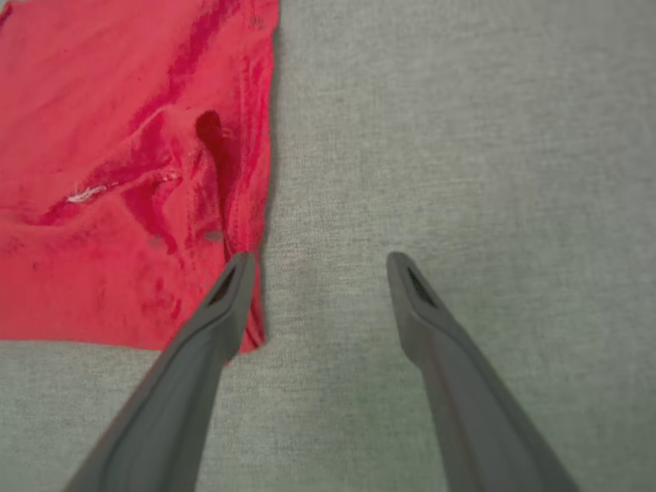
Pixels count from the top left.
the hem near (264, 170) distance from viewpoint (inches)	5.8
Euclidean pixel (147, 269)–the hem near (264, 170) (inches)	2.7
pixel (216, 211) range from camera (inches)	5.6
pixel (108, 389) z-depth (inches)	5.8
depth of pixel (544, 311) (inches)	5.0
pixel (482, 289) z-depth (inches)	5.1
pixel (147, 269) camera distance (inches)	5.7
